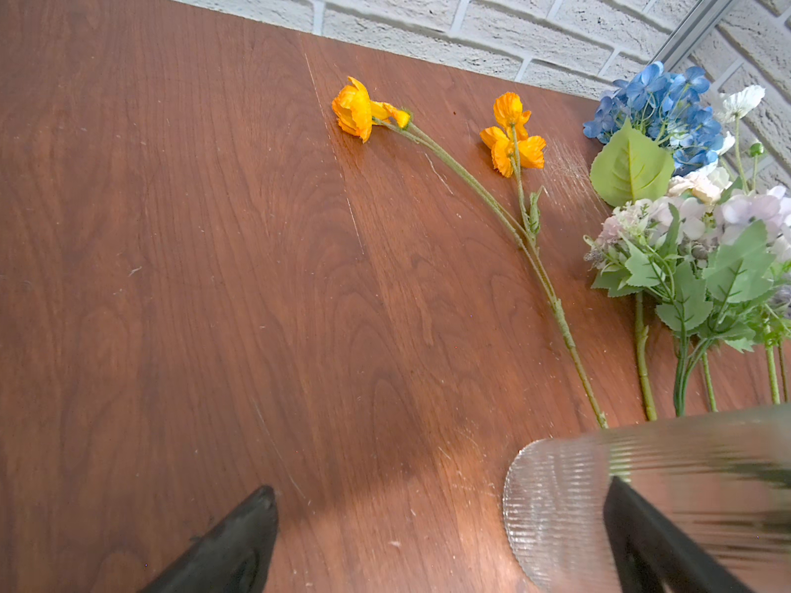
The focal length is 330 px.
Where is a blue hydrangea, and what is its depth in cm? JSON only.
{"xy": [654, 100], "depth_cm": 44.8}
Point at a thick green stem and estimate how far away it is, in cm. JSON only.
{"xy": [710, 390], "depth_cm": 34.8}
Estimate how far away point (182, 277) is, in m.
0.203
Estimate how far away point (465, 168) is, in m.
0.362
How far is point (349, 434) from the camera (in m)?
0.201
